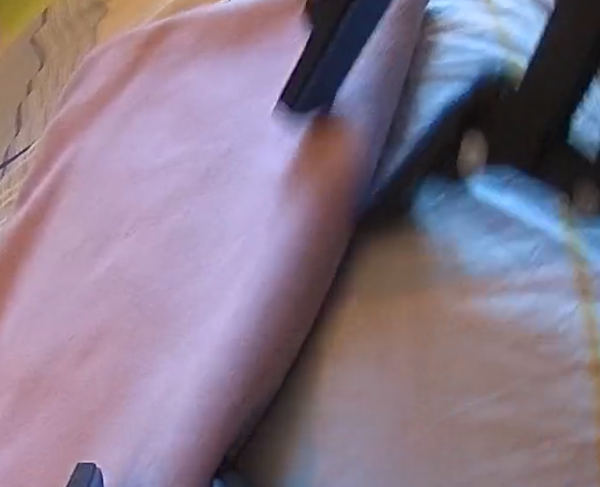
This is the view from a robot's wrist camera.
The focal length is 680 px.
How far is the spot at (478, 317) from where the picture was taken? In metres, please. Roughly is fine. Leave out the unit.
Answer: 0.15
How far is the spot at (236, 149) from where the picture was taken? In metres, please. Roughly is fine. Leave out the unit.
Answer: 0.21
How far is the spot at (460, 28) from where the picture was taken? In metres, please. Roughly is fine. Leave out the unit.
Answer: 0.21
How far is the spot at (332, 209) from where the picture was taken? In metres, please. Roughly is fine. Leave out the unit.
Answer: 0.17
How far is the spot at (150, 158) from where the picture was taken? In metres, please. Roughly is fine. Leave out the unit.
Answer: 0.24
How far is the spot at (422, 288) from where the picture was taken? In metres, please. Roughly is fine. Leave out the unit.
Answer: 0.17
